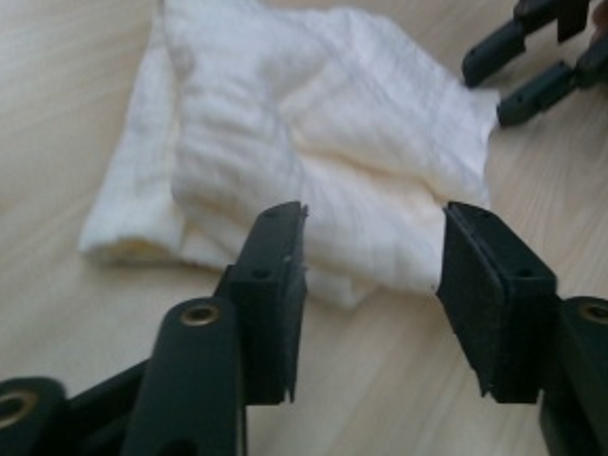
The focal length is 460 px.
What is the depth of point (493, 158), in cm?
24.1
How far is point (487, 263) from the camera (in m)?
0.080
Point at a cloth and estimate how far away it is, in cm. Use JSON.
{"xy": [327, 156], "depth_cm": 17.9}
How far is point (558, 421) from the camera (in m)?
0.069
